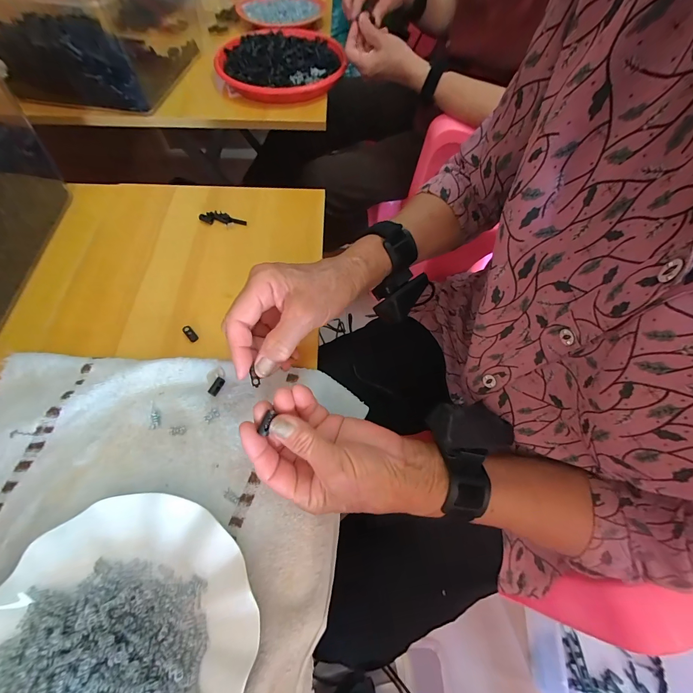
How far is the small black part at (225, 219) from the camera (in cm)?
44.2
